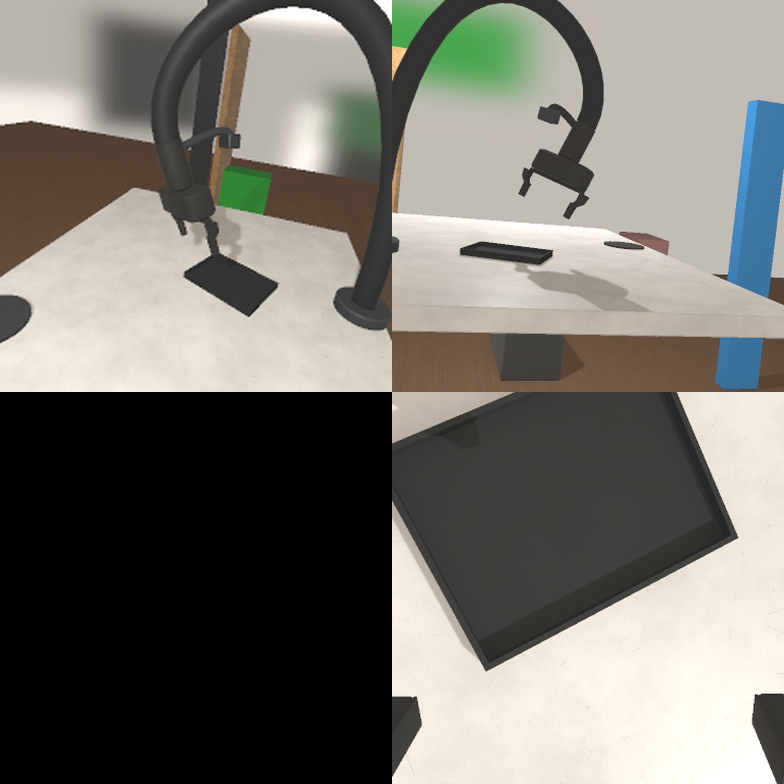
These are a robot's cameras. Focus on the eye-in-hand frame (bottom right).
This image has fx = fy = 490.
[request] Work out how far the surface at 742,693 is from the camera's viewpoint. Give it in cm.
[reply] about 27.0 cm
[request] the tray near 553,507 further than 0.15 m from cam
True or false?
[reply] true
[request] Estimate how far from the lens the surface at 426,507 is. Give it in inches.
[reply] about 9.0 in
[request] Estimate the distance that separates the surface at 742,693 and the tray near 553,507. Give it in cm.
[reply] about 14.4 cm
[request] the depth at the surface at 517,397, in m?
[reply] about 0.225 m
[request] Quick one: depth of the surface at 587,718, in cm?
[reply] about 25.3 cm
